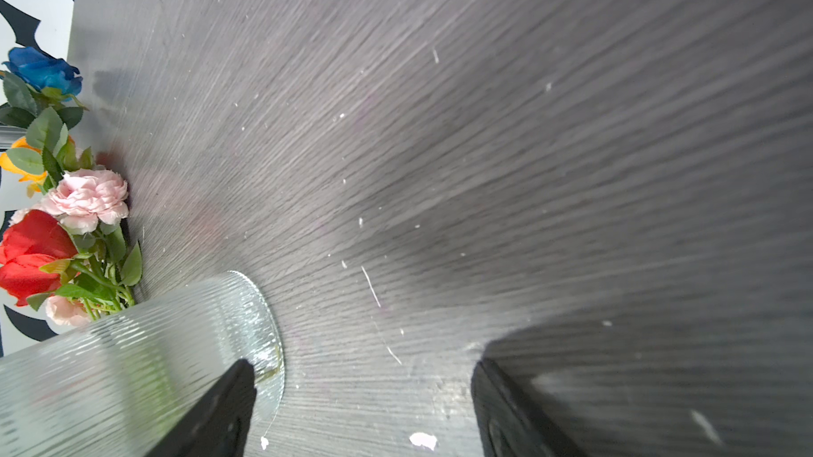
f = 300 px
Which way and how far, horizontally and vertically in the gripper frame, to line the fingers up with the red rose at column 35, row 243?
Shift 0.307 meters left and 0.068 meters down.
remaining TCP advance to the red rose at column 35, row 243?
Looks like 0.172 meters.
